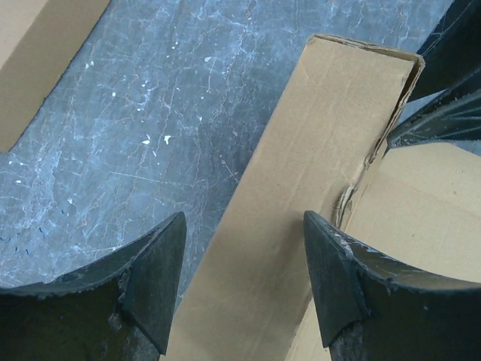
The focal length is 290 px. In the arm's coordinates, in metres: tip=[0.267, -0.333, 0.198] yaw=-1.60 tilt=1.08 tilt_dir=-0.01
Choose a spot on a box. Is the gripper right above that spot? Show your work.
Box: at (246, 310)
Where the gripper would land: (241, 218)
Offset right in the picture: about 0.002 m
Offset up in the picture: about -0.046 m
Picture right, in the arm's axes = (cos(yaw), sin(yaw)) = (cos(-1.60), sin(-1.60)) = (-0.029, -1.000)
Picture up, in the arm's axes = (-sin(yaw), cos(yaw)) = (1.000, -0.029)
Move = offset right * picture right + offset up * picture up = 0.002 * (-0.029, -1.000) + (-0.046) * (1.000, -0.029) = (-0.046, -0.001) m
Goal = tip + move = (0.267, -0.333) + (-0.046, -0.001) = (0.221, -0.334) m
Length of the move = sqrt((-0.046)^2 + (-0.001)^2) = 0.046 m
Lined up (within 0.02 m)? 0.046 >= 0.02, so no
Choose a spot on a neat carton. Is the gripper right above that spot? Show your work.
Neat carton: at (43, 33)
Where the gripper would land: (241, 218)
Offset right in the picture: about -0.221 m
Offset up in the picture: about 0.213 m
Picture right, in the arm's axes = (cos(yaw), sin(yaw)) = (cos(-1.60), sin(-1.60)) = (-0.029, -1.000)
Picture up, in the arm's axes = (-sin(yaw), cos(yaw)) = (1.000, -0.029)
Move = offset right * picture right + offset up * picture up = -0.221 * (-0.029, -1.000) + 0.213 * (1.000, -0.029) = (0.219, 0.215) m
Goal = tip + move = (0.267, -0.333) + (0.219, 0.215) = (0.486, -0.118) m
Length of the move = sqrt(0.219^2 + 0.215^2) = 0.307 m
Lined up (within 0.02 m)? 0.307 >= 0.02, so no
